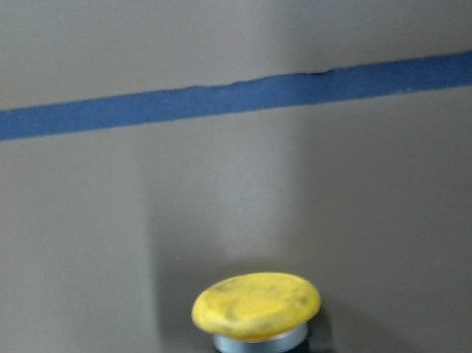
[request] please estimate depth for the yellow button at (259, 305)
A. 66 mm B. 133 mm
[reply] B
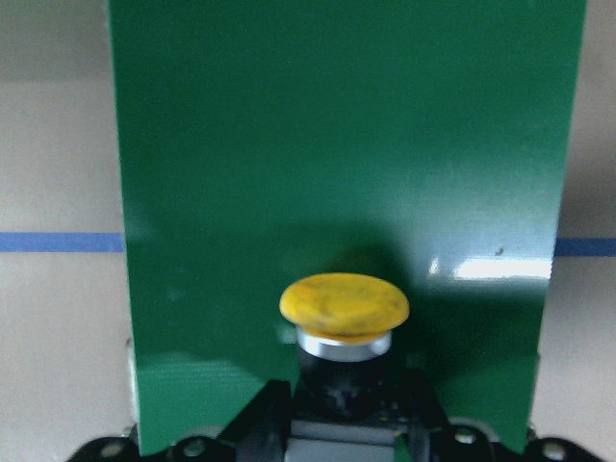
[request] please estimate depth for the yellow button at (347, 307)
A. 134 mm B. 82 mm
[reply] A
